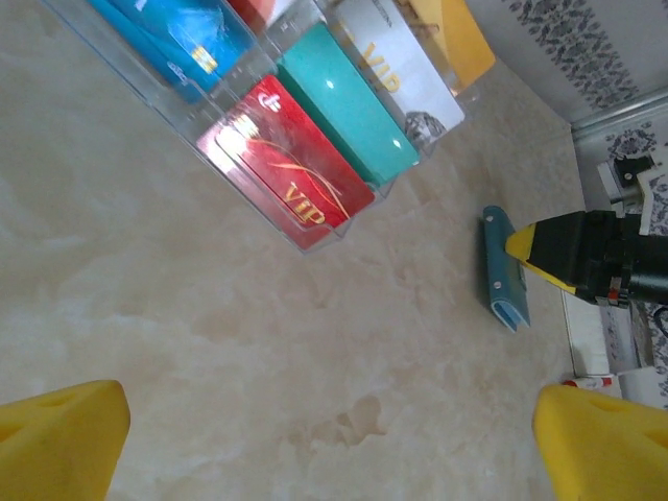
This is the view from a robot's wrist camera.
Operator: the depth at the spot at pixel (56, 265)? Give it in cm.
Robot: approx. 16.3 cm
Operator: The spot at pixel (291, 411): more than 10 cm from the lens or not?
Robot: yes
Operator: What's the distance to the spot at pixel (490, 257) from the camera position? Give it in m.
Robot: approx. 0.395 m
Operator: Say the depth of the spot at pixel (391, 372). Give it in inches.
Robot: approx. 11.2 in
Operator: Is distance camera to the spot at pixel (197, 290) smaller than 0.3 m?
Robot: yes
